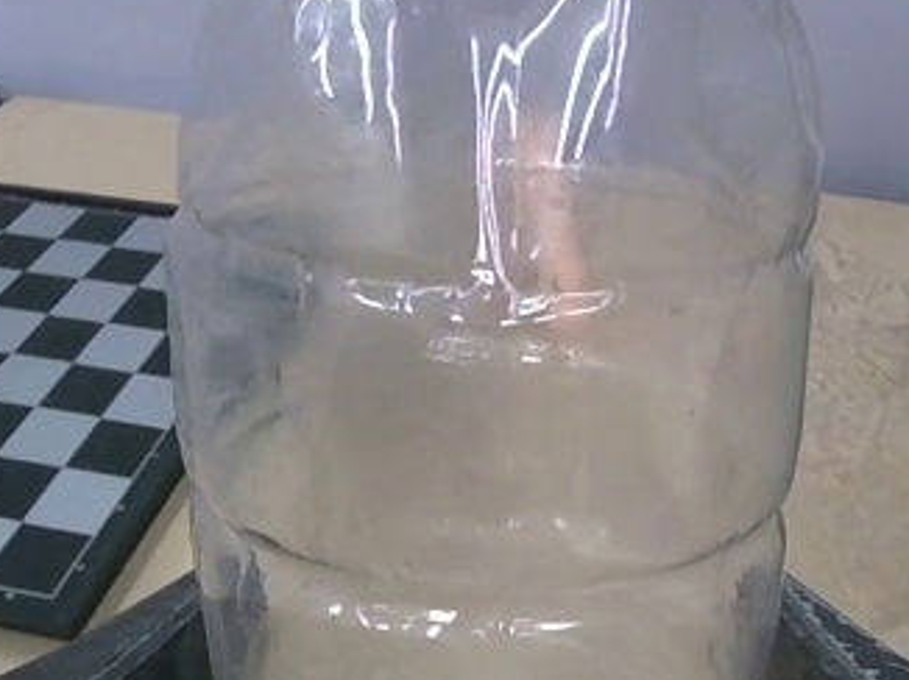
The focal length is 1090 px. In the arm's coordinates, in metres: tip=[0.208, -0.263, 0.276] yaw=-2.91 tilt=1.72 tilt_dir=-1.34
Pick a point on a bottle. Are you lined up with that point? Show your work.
Bottle: at (497, 149)
Going straight down, the gripper lands at: (495, 595)
Offset right in the picture ≈ 0.005 m
Offset up in the picture ≈ -0.023 m (as if seen from straight overhead; perspective puts the point's pixel above the landing spot)
Picture right, in the arm's axes = (cos(yaw), sin(yaw)) = (cos(-2.91), sin(-2.91)) = (-0.973, -0.230)
Picture up, in the arm's axes = (-sin(yaw), cos(yaw)) = (0.230, -0.973)
Move = offset right · picture right + offset up · picture up = 0.005 · (-0.973, -0.230) + (-0.023) · (0.230, -0.973) = (-0.010, 0.021) m
New position = tip + move = (0.208, -0.263) + (-0.010, 0.021) = (0.198, -0.242) m
Length of the move = √((-0.010)² + 0.021²) = 0.023 m
Lined up (within 0.02 m)? 0.023 ≥ 0.02, so no
